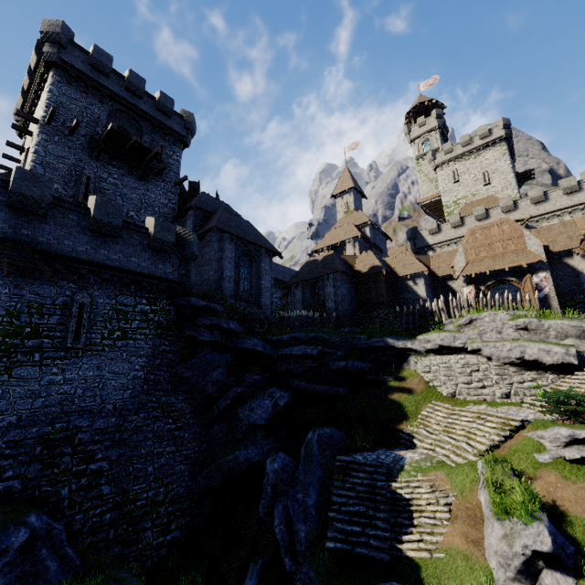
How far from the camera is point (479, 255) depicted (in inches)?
1030

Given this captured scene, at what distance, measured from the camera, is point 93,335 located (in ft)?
47.1

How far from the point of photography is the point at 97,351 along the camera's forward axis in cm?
1434

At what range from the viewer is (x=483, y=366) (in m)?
17.4

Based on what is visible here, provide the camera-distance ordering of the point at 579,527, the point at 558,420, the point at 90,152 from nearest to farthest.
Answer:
the point at 579,527, the point at 558,420, the point at 90,152

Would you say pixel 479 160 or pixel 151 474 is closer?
pixel 151 474

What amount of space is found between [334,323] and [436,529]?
15.9m

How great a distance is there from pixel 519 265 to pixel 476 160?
30.9m

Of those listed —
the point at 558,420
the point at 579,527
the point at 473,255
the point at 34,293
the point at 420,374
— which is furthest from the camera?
the point at 473,255

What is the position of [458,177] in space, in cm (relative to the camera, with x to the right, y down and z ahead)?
(2703, -1869, 4766)

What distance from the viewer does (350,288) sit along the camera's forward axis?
29.5 meters

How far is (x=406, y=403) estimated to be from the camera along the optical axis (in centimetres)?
1812

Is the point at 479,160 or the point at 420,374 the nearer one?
the point at 420,374

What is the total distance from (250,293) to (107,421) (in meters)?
12.5

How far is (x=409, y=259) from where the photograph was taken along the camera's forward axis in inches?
1217

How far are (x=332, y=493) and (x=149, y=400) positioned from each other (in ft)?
33.5

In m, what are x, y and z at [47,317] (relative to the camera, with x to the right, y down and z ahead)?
(-10.98, 1.13, 13.13)

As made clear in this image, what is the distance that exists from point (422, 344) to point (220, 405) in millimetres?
13714

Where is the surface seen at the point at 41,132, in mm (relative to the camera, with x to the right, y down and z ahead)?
(-16419, -10497, 19141)

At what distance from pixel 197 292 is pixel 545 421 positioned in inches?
804

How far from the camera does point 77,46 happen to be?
70.4 ft

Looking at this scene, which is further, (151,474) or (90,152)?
(90,152)

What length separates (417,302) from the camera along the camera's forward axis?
28.8 meters
